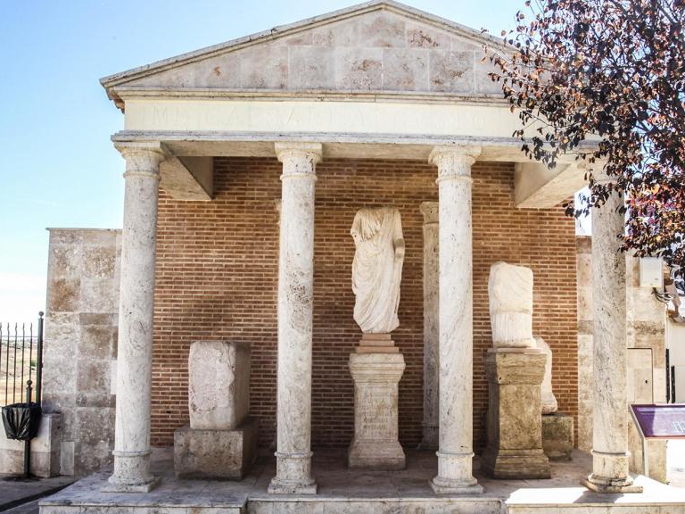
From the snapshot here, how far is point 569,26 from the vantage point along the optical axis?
6702mm

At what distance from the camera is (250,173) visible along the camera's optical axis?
41.2 ft

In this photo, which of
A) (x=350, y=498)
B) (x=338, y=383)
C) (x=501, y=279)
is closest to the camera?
(x=350, y=498)

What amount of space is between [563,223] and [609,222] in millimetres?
3472

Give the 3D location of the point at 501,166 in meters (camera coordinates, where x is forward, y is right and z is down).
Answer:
(12.61, 2.70, -1.54)

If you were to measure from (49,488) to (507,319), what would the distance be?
6.93 metres

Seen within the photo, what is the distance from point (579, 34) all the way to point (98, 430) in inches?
363

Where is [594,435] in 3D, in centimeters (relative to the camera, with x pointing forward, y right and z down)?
(905, 309, 220)

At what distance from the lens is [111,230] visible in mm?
12226

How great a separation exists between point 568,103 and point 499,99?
6.96 ft

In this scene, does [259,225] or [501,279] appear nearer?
[501,279]

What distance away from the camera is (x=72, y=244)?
482 inches

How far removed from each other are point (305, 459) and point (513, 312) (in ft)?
11.3

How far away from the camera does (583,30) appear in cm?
636

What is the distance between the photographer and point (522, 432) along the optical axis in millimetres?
9752

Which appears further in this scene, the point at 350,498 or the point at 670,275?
the point at 670,275

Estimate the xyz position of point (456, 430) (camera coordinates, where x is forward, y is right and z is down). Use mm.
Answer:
(8904, 1359, 2072)

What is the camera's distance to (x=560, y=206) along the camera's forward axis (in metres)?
12.6

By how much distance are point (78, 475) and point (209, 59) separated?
6.78 m

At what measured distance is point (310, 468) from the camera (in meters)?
9.57

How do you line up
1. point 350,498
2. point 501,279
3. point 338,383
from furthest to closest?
point 338,383 > point 501,279 > point 350,498

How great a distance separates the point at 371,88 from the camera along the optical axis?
30.3ft
